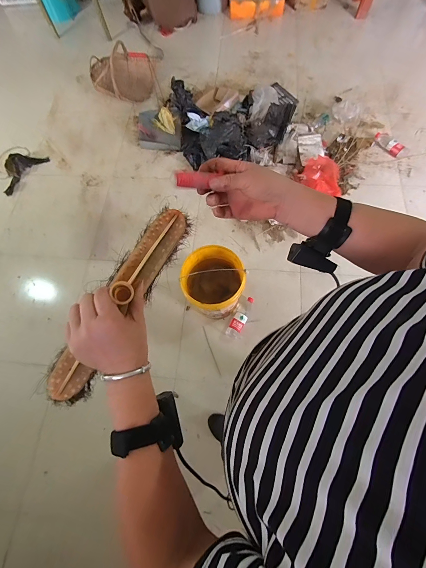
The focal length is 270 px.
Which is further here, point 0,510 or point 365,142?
point 365,142

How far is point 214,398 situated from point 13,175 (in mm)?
1681

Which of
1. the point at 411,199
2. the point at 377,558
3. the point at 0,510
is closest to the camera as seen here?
the point at 377,558

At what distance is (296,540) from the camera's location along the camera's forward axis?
0.165 metres

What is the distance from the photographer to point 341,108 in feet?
5.220

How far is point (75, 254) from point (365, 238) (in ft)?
4.888

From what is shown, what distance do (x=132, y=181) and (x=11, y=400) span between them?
1262mm

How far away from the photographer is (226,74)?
1721 millimetres

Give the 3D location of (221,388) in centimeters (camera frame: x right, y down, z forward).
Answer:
(3.6, 45.8, 117.7)

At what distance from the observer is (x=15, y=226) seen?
1.506m

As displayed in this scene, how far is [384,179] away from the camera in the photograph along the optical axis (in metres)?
1.500

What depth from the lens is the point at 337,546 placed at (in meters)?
0.149

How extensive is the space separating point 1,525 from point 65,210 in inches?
57.18

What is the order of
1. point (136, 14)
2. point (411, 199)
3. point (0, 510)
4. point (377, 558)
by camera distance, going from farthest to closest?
point (136, 14) → point (411, 199) → point (0, 510) → point (377, 558)

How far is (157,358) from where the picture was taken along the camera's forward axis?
1.201m

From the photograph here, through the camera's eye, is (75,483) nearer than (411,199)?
Yes

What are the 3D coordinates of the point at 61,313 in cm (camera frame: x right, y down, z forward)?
(-74.8, 14.4, 132.3)

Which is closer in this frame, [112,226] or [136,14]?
[112,226]

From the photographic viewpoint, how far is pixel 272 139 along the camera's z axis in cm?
149.8

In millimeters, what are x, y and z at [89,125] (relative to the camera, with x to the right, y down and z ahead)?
(-770, -991, 1679)

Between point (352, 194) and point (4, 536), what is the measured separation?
86.28 inches

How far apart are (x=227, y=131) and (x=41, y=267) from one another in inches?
49.65

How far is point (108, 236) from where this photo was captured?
148.1cm
